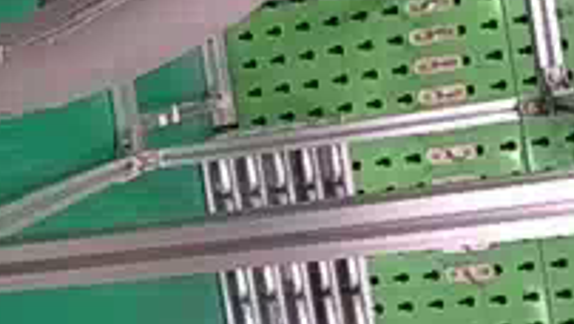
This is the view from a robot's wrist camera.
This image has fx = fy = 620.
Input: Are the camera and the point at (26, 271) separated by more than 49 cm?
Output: No
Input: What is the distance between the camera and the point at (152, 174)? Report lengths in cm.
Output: 75.5 cm
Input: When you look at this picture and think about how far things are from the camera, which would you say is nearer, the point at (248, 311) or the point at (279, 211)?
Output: The point at (279, 211)
